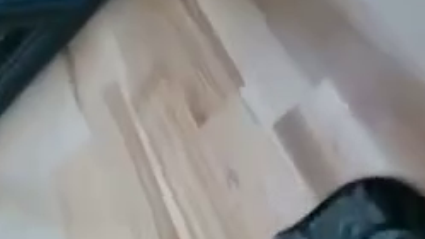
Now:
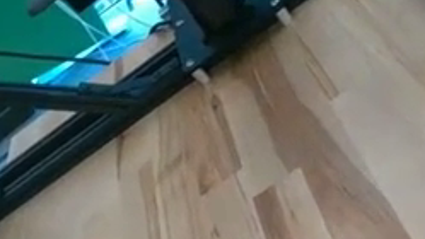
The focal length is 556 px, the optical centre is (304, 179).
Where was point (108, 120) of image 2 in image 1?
[43, 35]
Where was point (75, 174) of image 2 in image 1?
[23, 106]
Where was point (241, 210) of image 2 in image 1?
[260, 145]
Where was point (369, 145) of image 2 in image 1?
[421, 38]
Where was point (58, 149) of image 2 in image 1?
out of view
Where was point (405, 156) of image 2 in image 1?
out of view
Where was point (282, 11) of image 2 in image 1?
out of view
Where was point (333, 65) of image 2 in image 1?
out of view
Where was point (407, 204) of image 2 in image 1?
out of view
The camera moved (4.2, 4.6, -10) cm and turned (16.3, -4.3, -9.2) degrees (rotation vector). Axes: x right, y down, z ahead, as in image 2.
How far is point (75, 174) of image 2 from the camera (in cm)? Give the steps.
Match in image 1: (23, 106)
Lens distortion: small
Corrected for the turn = (23, 106) rotated by (-16.3, 4.3, 9.2) degrees = (77, 225)
Disparity in y = 225 - 174 = 51 px
Pixels from centre = 225 - 179 = 46 px
Depth = (focal length × move down - pixels from centre × move ahead) / disparity = (556 × 4.6 - 46 × (-10)) / 51 = (2557.6 - (-460)) / 51 = 3017.6 / 51 = 59.2 cm
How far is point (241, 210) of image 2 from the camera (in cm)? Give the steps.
Match in image 1: (260, 145)
Lens distortion: small
Corrected for the turn = (260, 145) rotated by (-16.3, 4.3, 9.2) degrees = (295, 301)
Disparity in y = 301 - 210 = 91 px
Pixels from centre = 301 - 179 = 122 px
Depth = (focal length × move down - pixels from centre × move ahead) / disparity = (556 × 4.6 - 122 × (-10)) / 91 = (2557.6 - (-1220)) / 91 = 3777.6 / 91 = 41.5 cm
